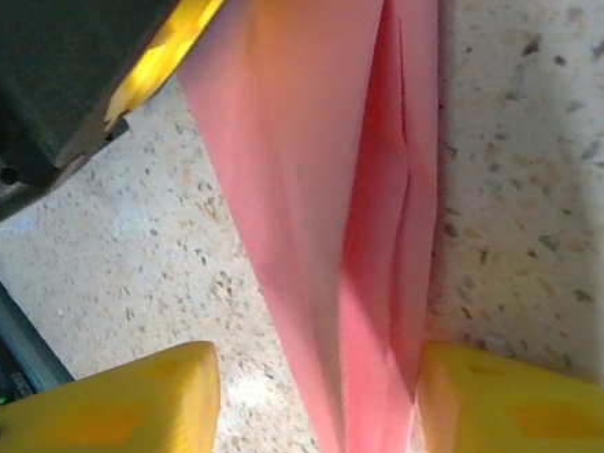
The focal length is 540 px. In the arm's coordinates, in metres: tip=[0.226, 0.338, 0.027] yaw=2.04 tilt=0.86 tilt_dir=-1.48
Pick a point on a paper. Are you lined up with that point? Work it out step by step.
Paper: at (310, 75)
Where the gripper would land if it went straight down: (369, 342)
Offset right in the image ≈ -0.014 m
Offset up in the image ≈ 0.051 m
Image right, in the arm's axes = (cos(yaw), sin(yaw)) = (cos(2.04), sin(2.04)) = (-0.452, 0.892)
Image up, in the arm's axes = (-sin(yaw), cos(yaw)) = (-0.892, -0.452)
Move = offset right × image right + offset up × image up = -0.014 × (-0.452, 0.892) + 0.051 × (-0.892, -0.452) = (-0.039, -0.036) m
New position = tip + move = (0.226, 0.338) + (-0.039, -0.036) = (0.187, 0.302) m
Distance to move = √((-0.039)² + (-0.036)²) = 0.053 m
Lined up (within 0.02 m)? 0.053 ≥ 0.02, so no
